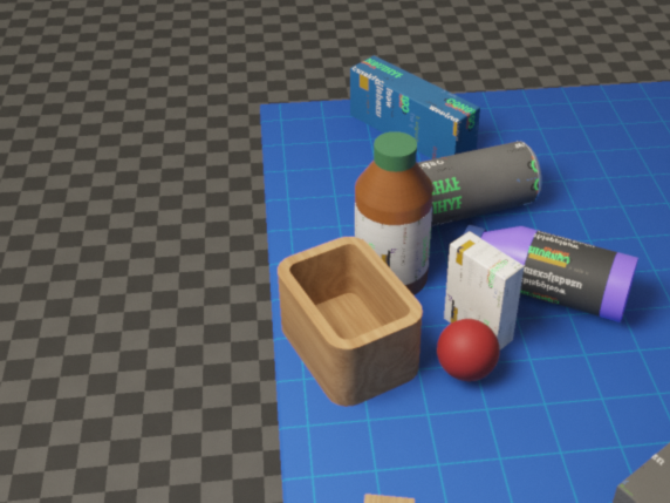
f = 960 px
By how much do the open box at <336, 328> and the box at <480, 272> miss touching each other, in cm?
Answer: About 4.0 cm.
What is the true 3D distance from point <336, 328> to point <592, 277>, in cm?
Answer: About 18.6 cm.
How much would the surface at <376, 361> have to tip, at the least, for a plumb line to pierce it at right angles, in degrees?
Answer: About 90°.
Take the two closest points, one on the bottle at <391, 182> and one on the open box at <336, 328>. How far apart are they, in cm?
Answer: About 0.4 cm.
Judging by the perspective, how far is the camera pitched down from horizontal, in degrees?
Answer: About 42°.
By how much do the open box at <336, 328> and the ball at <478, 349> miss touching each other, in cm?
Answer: About 1.2 cm.
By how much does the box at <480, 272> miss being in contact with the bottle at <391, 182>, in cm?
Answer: About 3.2 cm.
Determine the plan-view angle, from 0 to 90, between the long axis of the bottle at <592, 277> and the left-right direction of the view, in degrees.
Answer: About 25°.
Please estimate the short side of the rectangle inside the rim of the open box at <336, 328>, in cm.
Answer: About 5.4 cm.
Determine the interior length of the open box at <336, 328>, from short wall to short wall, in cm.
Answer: About 8.3 cm.
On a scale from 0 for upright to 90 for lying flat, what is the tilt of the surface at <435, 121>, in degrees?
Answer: About 0°.
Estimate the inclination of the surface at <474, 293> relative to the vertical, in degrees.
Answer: About 0°.
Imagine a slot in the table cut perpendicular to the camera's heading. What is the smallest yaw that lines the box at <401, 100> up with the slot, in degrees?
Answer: About 45°.
